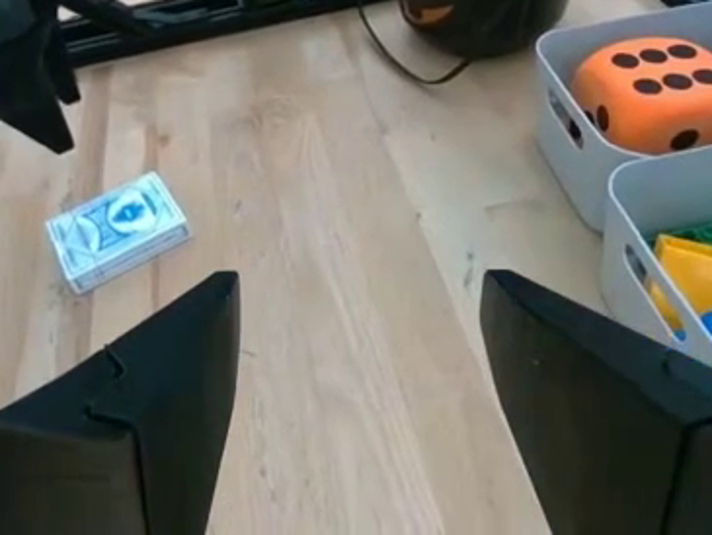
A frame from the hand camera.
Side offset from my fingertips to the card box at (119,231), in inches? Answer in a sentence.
Measured sideways from the fingers, the position of the card box at (119,231) is 5.6 in left.
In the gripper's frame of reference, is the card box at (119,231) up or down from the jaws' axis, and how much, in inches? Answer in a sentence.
The up/down move of the end effector in its own frame that lines it up with the card box at (119,231) is 5.3 in down.
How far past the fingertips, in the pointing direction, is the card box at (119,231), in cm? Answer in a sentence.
The approach-axis offset between the TCP and the card box at (119,231) is 31.9 cm.
